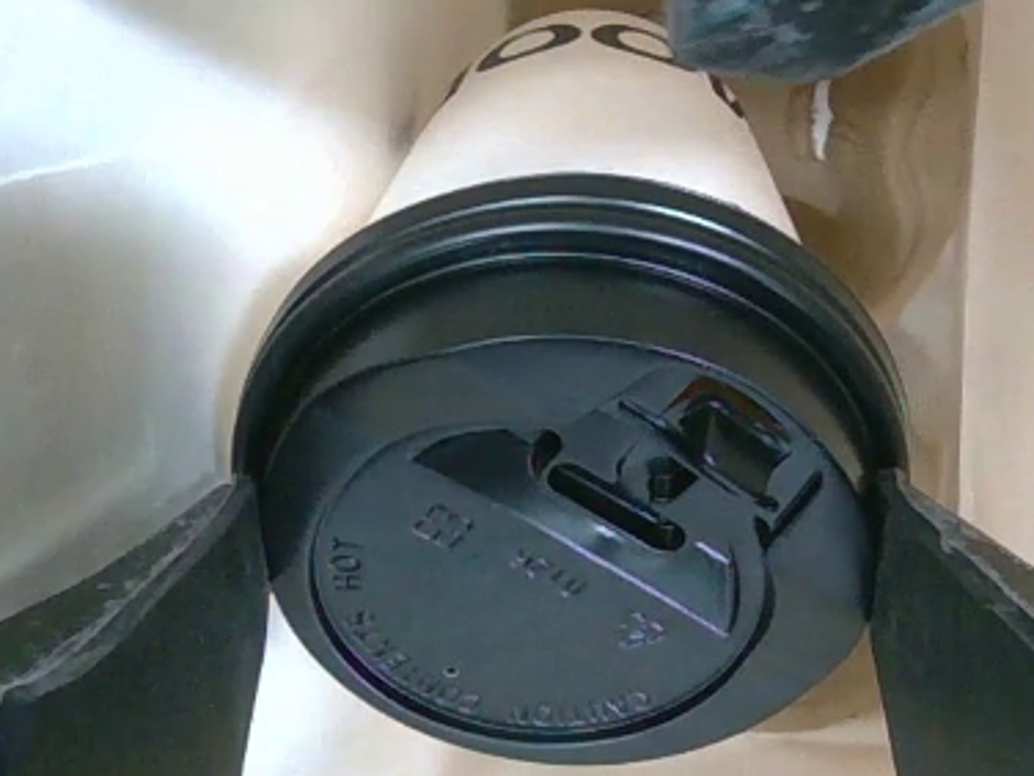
> From this photo, how wide is the black lid?
Options: 10.5 cm | 7.3 cm | 15.0 cm
7.3 cm
